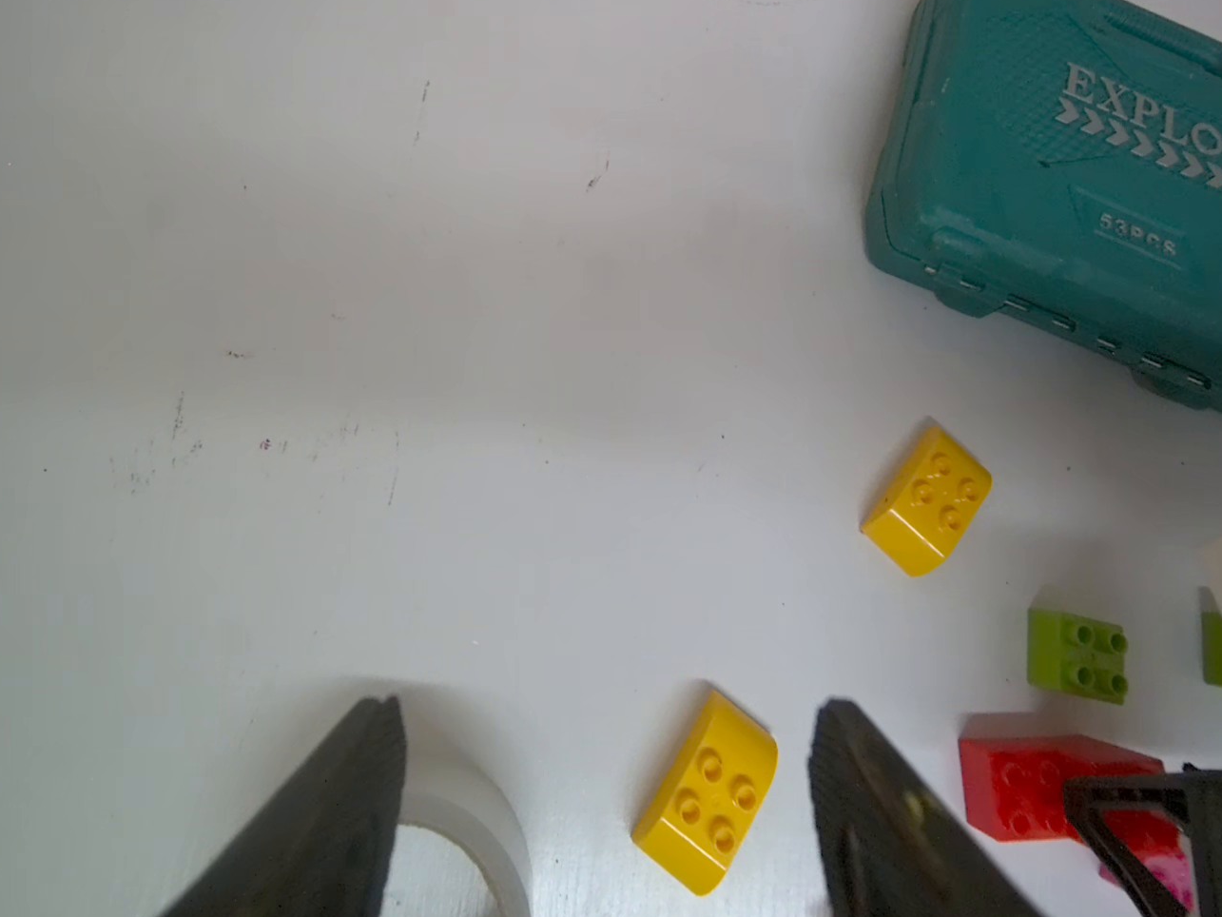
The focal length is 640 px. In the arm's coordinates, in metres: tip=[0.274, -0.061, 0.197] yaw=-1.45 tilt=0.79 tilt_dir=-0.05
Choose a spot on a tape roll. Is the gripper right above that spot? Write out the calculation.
Tape roll: at (455, 804)
Where the gripper would land: (536, 641)
Gap right in the picture ≈ -0.028 m
Gap up in the picture ≈ -0.045 m
Picture right, in the arm's axes = (cos(yaw), sin(yaw)) = (cos(-1.45), sin(-1.45)) = (0.121, -0.993)
Picture up, in the arm's axes = (-sin(yaw), cos(yaw)) = (0.993, 0.121)
Move = gap right · picture right + gap up · picture up = -0.028 · (0.121, -0.993) + (-0.045) · (0.993, 0.121) = (-0.048, 0.022) m
Goal = tip + move = (0.274, -0.061) + (-0.048, 0.022) = (0.226, -0.039) m
Distance to move = √((-0.048)² + 0.022²) = 0.053 m
Lined up (within 0.02 m)? 0.053 ≥ 0.02, so no
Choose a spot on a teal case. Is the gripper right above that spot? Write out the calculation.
Teal case: at (1127, 185)
Where the gripper would land: (536, 641)
Gap right in the picture ≈ 0.271 m
Gap up in the picture ≈ 0.192 m
Picture right, in the arm's axes = (cos(yaw), sin(yaw)) = (cos(-1.45), sin(-1.45)) = (0.121, -0.993)
Picture up, in the arm's axes = (-sin(yaw), cos(yaw)) = (0.993, 0.121)
Move = gap right · picture right + gap up · picture up = 0.271 · (0.121, -0.993) + 0.192 · (0.993, 0.121) = (0.223, -0.246) m
Goal = tip + move = (0.274, -0.061) + (0.223, -0.246) = (0.497, -0.307) m
Distance to move = √(0.223² + (-0.246)²) = 0.332 m
Lined up (within 0.02 m)? 0.332 ≥ 0.02, so no
